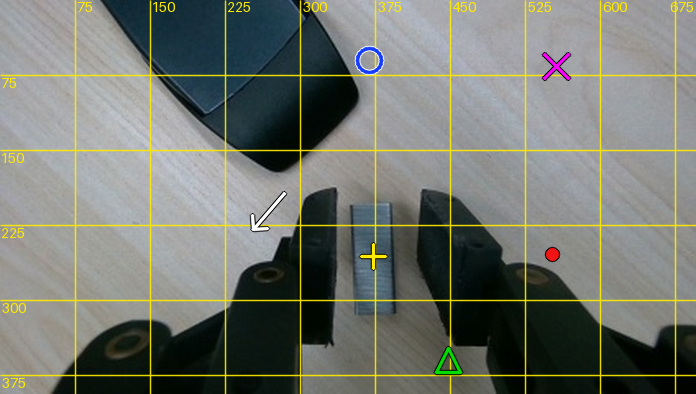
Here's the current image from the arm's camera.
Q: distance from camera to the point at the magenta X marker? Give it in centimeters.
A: Approx. 11.2cm.
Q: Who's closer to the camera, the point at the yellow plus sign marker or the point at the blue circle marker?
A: The point at the yellow plus sign marker.
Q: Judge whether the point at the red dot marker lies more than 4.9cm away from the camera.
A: Yes.
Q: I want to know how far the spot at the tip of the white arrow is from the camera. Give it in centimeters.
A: Approx. 12.1cm.
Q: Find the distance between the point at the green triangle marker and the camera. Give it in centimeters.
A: Approx. 11.6cm.
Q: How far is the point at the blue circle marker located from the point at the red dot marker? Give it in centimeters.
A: Approx. 8.6cm.
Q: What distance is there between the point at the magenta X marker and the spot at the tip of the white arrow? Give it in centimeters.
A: Approx. 11.2cm.
